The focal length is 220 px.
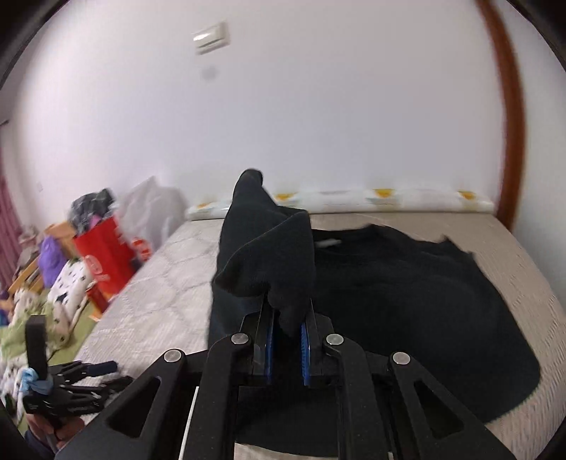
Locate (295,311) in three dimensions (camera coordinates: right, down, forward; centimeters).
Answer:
(0.4, 3.2, 10.1)

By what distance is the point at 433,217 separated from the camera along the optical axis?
46.3cm

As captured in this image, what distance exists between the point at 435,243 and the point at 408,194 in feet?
0.653

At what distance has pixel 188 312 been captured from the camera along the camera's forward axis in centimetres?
34.7

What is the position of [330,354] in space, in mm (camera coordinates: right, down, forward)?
(17, 42, 75)

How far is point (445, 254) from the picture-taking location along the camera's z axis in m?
0.319

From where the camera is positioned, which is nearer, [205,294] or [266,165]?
[205,294]

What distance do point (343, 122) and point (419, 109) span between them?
19.7 cm

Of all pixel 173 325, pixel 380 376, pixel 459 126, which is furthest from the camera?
pixel 459 126

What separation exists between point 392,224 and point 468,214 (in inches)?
9.93

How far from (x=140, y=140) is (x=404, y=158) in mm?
783

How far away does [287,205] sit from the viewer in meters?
0.553

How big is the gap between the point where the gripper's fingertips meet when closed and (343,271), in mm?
207

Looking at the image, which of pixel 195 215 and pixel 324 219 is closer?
pixel 324 219

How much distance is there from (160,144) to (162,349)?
57.4 cm

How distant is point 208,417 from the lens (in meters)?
0.043

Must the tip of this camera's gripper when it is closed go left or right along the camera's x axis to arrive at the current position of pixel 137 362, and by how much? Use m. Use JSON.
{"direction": "left", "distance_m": 0.242}

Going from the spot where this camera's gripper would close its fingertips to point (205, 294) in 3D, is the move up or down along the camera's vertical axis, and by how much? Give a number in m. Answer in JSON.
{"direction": "down", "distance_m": 0.057}

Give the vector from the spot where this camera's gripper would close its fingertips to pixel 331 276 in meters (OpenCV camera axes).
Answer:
(0.063, 0.011, 0.184)

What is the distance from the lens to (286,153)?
1.711ft

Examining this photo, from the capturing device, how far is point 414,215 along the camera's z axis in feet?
1.586

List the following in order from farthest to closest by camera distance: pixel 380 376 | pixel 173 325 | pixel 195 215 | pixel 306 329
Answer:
pixel 195 215 → pixel 173 325 → pixel 306 329 → pixel 380 376

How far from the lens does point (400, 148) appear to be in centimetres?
45.5

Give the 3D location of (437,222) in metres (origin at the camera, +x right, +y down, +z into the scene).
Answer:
(0.361, -0.050, 0.444)

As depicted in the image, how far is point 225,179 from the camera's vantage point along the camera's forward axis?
0.589 m

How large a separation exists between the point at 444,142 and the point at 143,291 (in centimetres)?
80.2

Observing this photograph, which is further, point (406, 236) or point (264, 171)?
point (264, 171)
